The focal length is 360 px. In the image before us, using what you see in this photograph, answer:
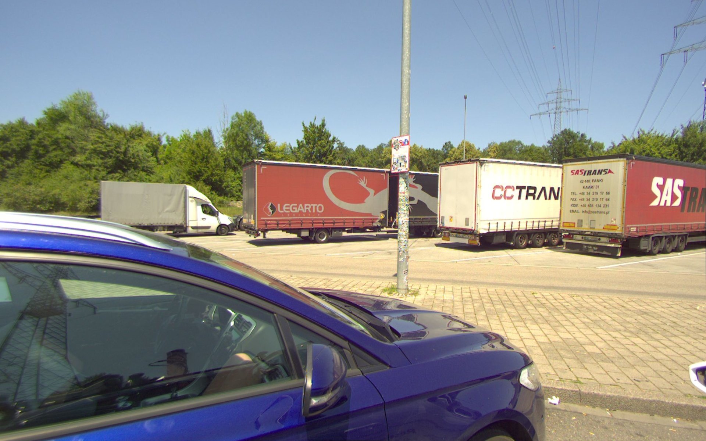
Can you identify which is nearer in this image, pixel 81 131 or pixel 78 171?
pixel 78 171

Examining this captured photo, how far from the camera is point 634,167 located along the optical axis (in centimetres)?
1464

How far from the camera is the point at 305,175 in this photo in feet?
60.9

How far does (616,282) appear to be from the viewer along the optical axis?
28.2 ft

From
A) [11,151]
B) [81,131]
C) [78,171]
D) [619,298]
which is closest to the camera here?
[619,298]

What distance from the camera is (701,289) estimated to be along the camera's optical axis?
800cm

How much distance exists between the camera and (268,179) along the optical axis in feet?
57.6

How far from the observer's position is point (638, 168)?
14.8 meters

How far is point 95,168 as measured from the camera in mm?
35062

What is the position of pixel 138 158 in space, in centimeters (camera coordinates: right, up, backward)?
(-2296, 658, -3817)

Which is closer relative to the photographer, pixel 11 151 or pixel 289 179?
pixel 289 179

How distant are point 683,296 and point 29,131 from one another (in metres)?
53.9

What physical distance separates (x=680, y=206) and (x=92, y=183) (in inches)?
1517

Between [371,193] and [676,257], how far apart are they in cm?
1366

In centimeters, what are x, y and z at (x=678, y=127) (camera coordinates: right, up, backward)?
(3220, 915, -3616)

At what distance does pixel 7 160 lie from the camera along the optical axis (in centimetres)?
3668

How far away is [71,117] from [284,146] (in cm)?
2272

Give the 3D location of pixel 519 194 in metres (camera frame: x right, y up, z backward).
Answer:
(7.79, 1.29, -17.27)

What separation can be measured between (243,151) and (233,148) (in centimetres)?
122

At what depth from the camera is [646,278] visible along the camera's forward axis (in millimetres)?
9393

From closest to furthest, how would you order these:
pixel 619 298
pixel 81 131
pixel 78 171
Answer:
pixel 619 298 → pixel 78 171 → pixel 81 131

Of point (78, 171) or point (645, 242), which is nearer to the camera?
point (645, 242)

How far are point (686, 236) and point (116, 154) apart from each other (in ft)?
146
